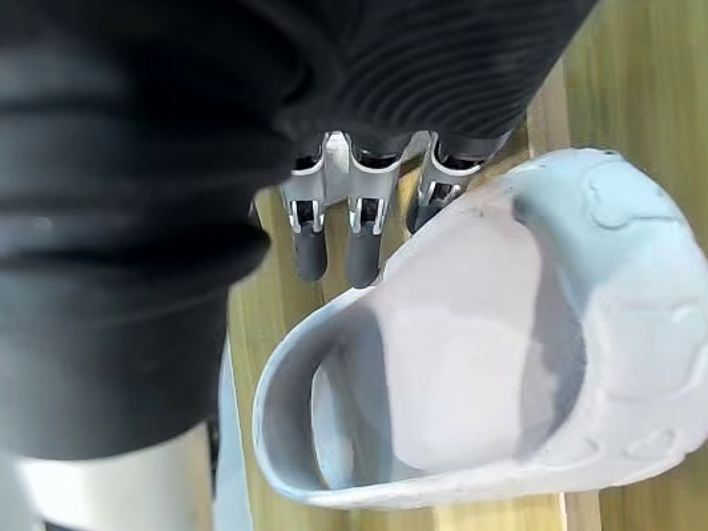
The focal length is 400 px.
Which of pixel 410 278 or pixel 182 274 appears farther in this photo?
pixel 410 278

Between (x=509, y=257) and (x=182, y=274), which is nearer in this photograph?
(x=182, y=274)

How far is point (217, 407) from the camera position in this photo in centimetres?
6.4

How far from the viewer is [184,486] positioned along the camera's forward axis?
0.058m

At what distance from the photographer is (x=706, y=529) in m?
0.204

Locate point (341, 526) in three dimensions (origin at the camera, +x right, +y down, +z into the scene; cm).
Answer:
(-1.0, 19.7, 29.1)

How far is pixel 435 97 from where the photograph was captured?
7.6cm

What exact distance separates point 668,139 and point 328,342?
201mm

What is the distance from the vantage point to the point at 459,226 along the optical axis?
13.9cm

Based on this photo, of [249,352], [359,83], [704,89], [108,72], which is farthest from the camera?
[249,352]

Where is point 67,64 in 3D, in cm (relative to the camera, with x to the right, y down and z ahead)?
(-2.6, -1.8, 3.7)

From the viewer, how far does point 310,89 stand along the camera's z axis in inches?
2.47

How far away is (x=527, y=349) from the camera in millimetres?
148

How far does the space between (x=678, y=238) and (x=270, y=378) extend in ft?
0.557

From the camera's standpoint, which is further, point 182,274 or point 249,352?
point 249,352

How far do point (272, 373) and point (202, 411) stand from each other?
5.75 inches

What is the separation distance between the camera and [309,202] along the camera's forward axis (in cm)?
14.4

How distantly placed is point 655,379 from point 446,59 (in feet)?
0.301

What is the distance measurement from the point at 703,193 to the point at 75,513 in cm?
26.6

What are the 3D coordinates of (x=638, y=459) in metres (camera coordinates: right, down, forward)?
(0.076, 0.052, 0.106)

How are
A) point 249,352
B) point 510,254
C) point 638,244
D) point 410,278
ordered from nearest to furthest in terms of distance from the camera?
point 638,244
point 510,254
point 410,278
point 249,352

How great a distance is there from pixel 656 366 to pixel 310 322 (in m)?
0.136

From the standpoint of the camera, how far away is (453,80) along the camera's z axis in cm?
7.2
